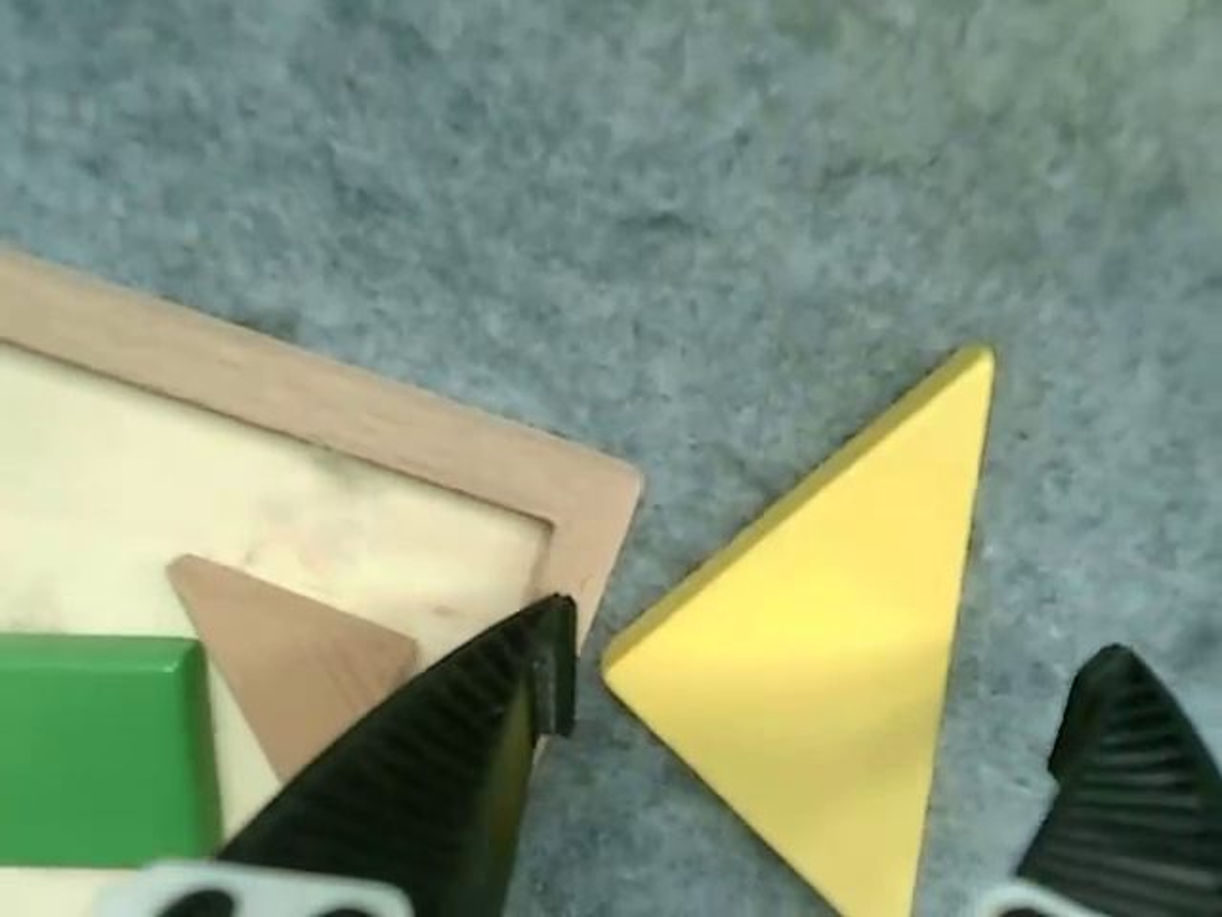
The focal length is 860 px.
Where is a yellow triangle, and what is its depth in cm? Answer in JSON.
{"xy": [787, 669], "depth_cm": 12.1}
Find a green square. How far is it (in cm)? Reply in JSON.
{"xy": [107, 763], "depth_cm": 12.4}
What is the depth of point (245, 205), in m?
0.114
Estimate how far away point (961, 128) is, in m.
0.112
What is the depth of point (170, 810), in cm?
12.6
